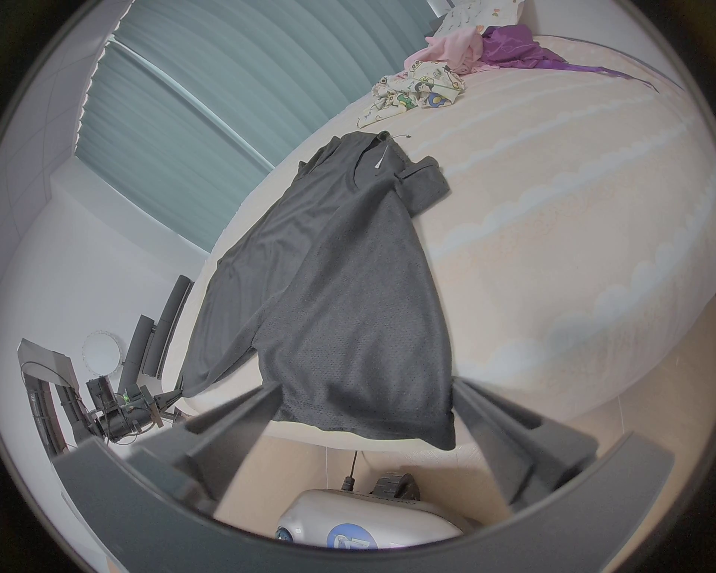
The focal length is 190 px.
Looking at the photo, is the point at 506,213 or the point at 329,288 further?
the point at 329,288

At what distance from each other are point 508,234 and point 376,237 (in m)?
0.089

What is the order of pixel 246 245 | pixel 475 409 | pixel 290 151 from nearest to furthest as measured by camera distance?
1. pixel 475 409
2. pixel 246 245
3. pixel 290 151

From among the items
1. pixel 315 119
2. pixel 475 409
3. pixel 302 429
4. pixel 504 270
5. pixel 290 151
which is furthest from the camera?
pixel 290 151

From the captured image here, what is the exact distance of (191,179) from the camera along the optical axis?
4.573 ft

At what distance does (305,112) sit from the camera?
3.738ft

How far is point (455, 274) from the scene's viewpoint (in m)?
0.104

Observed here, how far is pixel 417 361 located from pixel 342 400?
0.050 meters

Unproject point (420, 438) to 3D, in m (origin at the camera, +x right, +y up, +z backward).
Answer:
(0.031, -0.075, -0.078)

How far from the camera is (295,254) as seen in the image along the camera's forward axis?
23.1 cm

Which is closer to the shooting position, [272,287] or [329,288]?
[329,288]

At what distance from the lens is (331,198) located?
0.247 m

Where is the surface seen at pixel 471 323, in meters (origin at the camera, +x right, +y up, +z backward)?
(0.057, -0.019, -0.088)

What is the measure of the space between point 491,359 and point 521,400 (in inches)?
0.99

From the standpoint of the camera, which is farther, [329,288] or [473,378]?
[329,288]

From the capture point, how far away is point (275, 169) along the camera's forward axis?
1054 millimetres

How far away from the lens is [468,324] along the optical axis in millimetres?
89

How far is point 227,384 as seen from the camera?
0.668 ft

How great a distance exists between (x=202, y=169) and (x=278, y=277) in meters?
2.090

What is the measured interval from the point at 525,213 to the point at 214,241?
282.1cm

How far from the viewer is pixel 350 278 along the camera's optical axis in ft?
0.459

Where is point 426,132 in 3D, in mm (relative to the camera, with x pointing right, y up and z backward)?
(90, 201, -203)

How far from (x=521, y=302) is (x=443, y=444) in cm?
7.7
